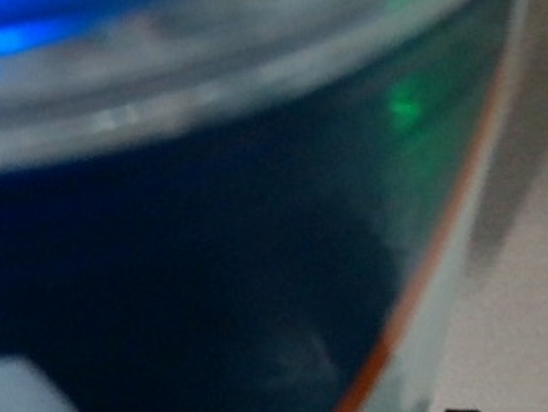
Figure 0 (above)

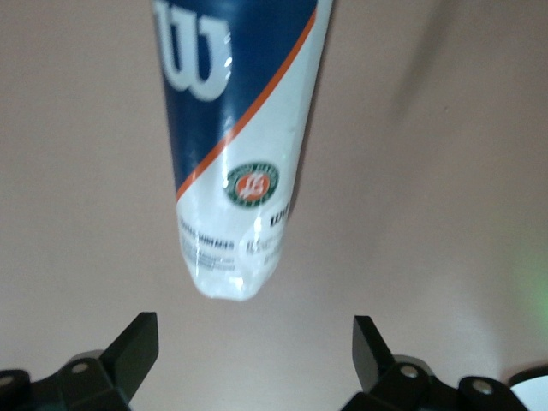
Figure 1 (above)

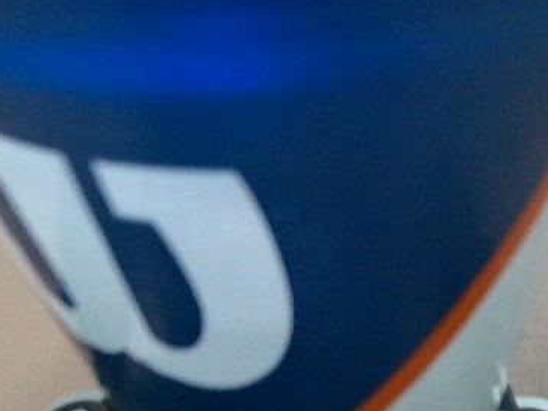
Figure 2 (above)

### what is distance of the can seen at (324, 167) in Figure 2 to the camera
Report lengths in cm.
5.6 centimeters.

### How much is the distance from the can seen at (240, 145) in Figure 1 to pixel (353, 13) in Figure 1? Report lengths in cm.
9.4 centimeters.

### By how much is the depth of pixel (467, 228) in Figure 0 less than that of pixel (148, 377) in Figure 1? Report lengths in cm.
41.5 centimeters.

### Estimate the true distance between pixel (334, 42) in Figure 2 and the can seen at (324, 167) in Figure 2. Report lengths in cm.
1.6 centimeters.

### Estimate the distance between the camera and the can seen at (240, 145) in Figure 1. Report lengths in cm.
14.3 centimeters.

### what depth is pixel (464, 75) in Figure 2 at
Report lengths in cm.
9.2 centimeters.

